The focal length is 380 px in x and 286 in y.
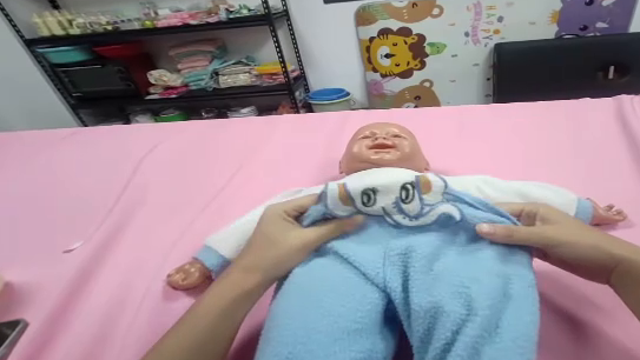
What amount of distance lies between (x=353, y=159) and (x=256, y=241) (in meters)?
0.179

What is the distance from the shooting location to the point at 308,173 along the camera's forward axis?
0.591m

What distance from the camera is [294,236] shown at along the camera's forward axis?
32.1 cm

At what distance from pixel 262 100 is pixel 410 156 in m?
2.009

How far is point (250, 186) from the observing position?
0.592 m

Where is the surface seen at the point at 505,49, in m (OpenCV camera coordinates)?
(1.100, -1.026, 2.007)

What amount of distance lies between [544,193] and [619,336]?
0.575 ft

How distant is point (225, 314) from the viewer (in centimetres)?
29.2

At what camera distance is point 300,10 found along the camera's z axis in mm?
2048

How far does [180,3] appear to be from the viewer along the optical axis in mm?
2103

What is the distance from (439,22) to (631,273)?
7.086 ft

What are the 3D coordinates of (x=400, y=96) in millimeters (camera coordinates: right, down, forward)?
(500, -688, 2226)

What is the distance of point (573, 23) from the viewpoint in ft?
6.261

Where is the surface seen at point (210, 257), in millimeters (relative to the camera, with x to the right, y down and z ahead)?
(-107, 101, 410)

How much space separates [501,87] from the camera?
86.48 inches

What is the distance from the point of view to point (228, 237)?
0.415m
